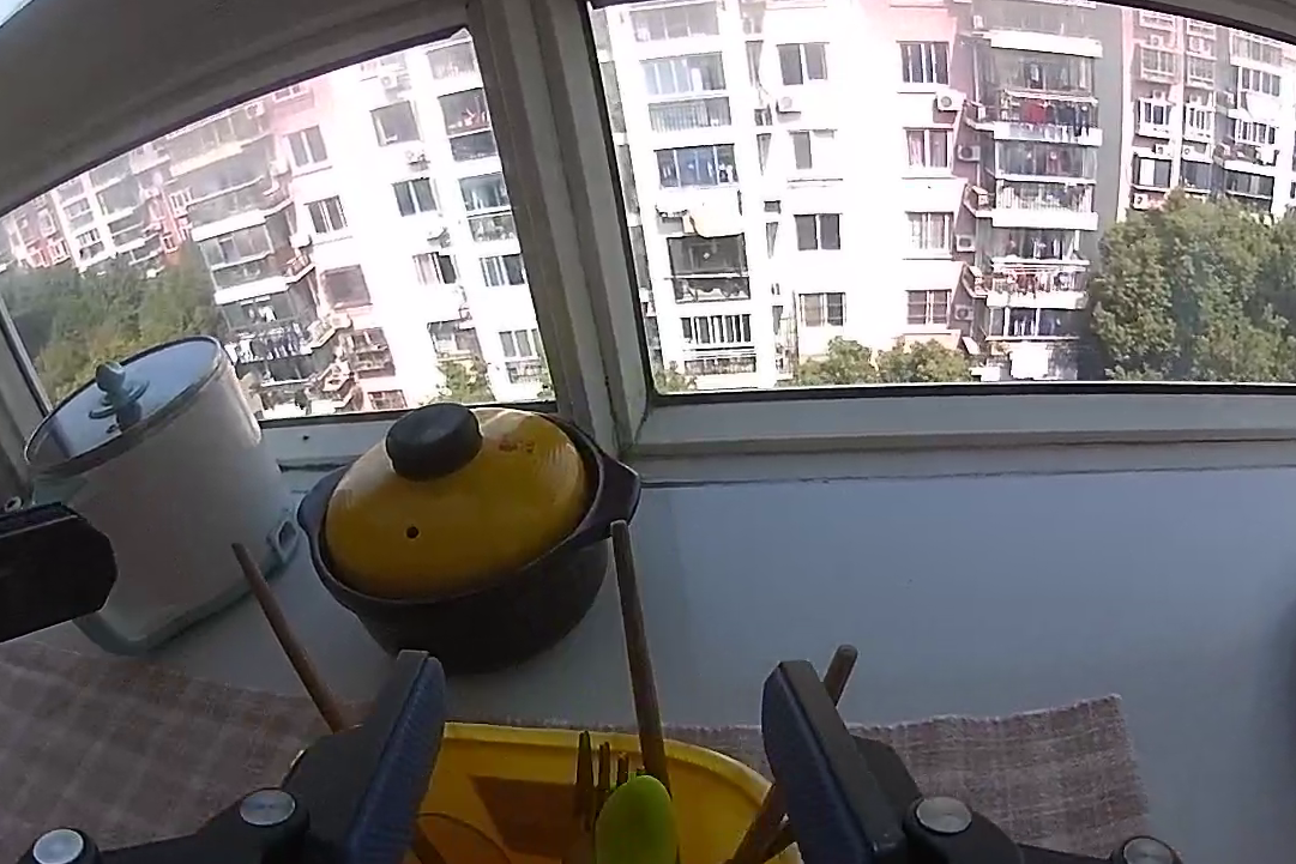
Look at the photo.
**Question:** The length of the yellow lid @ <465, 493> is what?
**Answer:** That's around 14.4 centimeters.

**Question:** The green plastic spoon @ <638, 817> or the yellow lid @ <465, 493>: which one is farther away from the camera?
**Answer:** That would be the yellow lid.

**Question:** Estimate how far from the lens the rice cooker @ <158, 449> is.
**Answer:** It's 39.8 centimeters away.

